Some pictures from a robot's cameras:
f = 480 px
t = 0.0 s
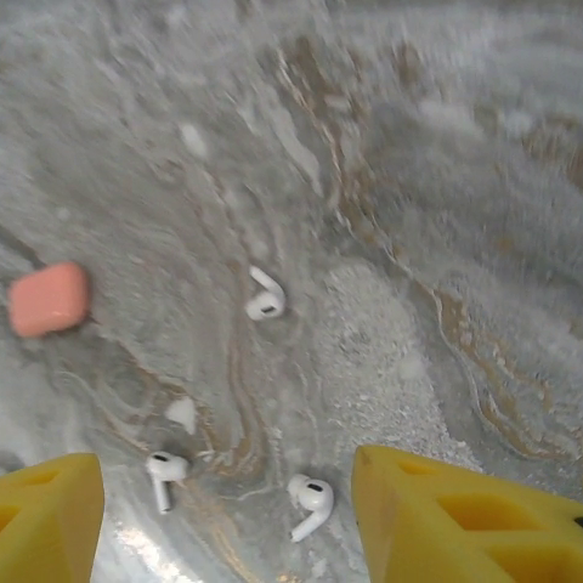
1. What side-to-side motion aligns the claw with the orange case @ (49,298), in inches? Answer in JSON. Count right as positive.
{"right_in": -4.5}
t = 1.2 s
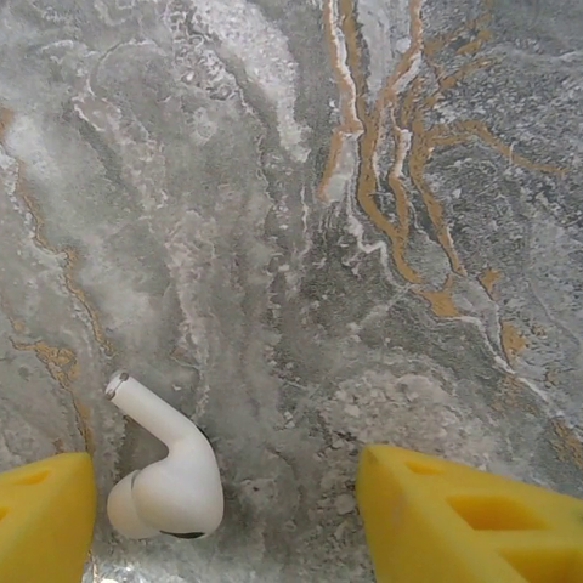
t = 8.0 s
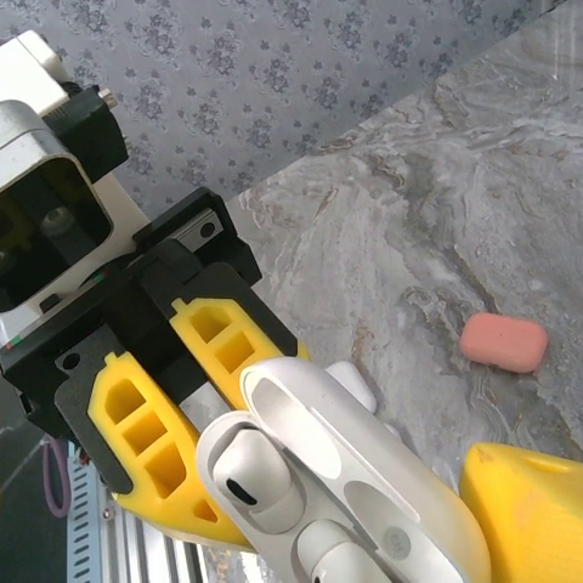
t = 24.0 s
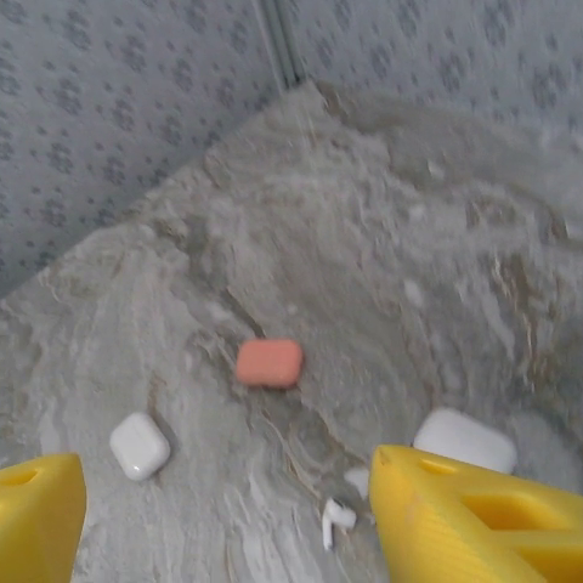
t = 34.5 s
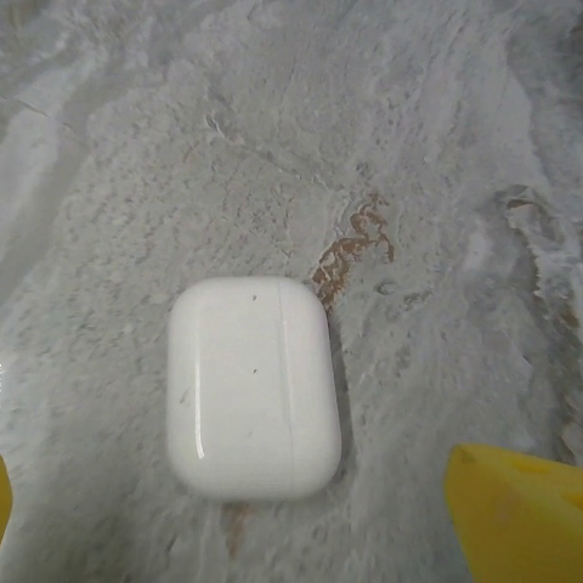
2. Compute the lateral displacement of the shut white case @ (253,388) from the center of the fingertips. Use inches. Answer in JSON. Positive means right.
{"right_in": 0.3}
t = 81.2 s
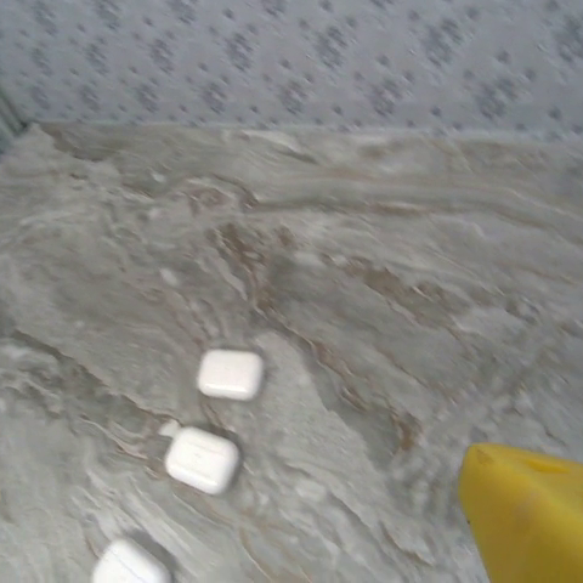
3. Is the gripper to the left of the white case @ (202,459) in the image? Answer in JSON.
{"estimate": false}
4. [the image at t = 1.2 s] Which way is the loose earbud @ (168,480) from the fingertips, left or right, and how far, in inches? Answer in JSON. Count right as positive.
{"right_in": -0.4}
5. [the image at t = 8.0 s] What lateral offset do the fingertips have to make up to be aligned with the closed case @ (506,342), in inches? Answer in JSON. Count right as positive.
{"right_in": 8.9}
